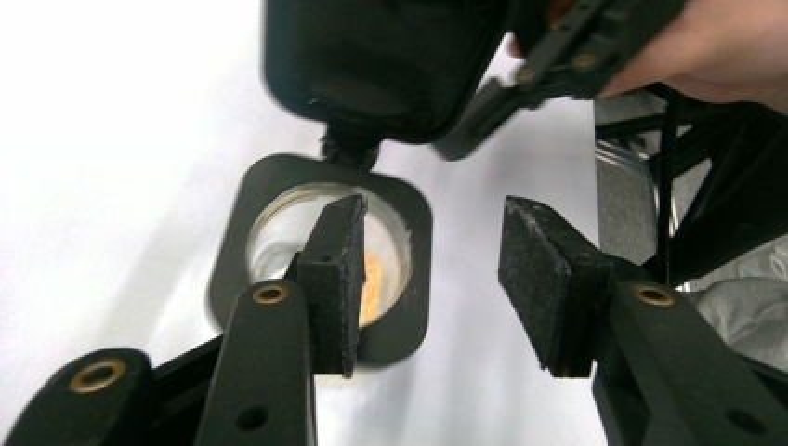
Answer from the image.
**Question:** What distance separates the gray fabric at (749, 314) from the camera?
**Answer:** Roughly 30.4 centimeters

